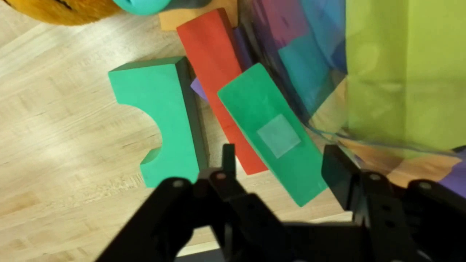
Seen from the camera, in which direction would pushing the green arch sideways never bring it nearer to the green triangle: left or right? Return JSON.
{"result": "left"}
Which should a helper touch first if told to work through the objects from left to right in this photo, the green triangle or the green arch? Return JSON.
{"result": "the green arch"}
